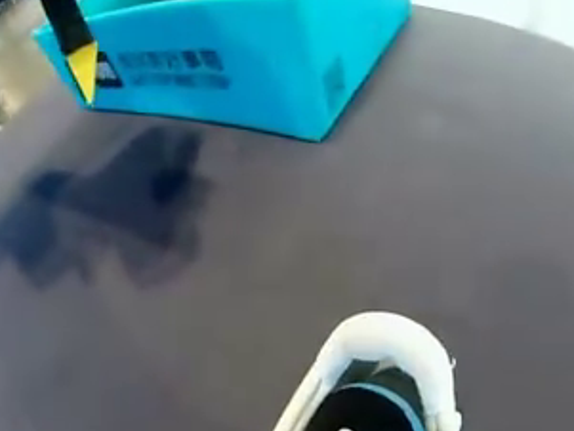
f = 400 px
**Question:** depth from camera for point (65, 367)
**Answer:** 265 millimetres.

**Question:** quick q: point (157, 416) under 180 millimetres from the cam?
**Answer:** No.

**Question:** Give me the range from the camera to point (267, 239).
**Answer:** 298 millimetres.

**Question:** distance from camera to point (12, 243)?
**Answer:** 374 millimetres.

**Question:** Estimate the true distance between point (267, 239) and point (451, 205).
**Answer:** 141 millimetres.

